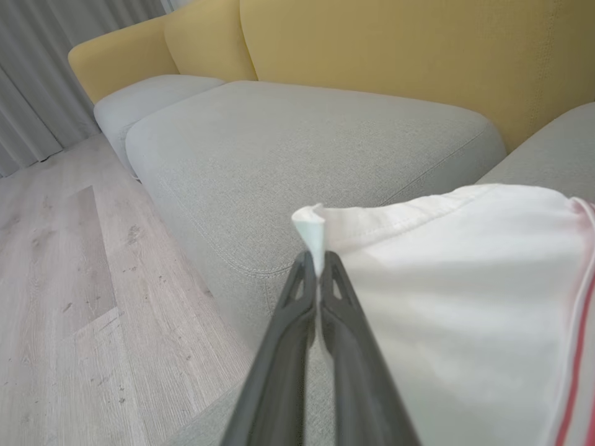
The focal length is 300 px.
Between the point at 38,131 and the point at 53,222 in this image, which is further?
the point at 38,131

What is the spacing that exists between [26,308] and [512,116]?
58.74 inches

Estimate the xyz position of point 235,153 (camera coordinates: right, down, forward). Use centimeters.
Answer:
(-11.9, -13.6, 60.5)

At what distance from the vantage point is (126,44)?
2024mm

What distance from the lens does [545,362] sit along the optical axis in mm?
164

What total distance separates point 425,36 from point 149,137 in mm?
769

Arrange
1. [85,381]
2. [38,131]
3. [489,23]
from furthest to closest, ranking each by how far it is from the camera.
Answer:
[38,131] > [85,381] > [489,23]

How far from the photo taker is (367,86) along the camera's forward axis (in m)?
0.809

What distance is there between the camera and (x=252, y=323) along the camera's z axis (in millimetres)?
398

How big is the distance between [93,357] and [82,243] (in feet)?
2.195

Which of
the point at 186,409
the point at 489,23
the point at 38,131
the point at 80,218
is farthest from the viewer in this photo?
the point at 38,131

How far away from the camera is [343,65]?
848 millimetres

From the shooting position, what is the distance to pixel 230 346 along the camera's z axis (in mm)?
693

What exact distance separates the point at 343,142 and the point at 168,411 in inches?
25.12

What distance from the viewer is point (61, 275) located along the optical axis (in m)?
1.130

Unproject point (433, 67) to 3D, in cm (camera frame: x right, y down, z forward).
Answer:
(28.6, -32.8, 62.6)

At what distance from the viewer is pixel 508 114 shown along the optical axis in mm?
553

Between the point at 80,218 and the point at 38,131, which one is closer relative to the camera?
the point at 80,218

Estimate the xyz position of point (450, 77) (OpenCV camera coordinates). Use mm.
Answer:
(312, -299, 605)

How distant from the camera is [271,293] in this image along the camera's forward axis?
0.374 meters

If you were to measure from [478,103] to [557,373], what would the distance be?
0.572 meters

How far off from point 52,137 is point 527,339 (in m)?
3.472
